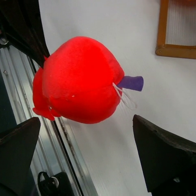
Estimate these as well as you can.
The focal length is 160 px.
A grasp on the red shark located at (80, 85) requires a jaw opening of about 108 millimetres.
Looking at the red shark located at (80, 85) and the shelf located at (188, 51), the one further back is the shelf.
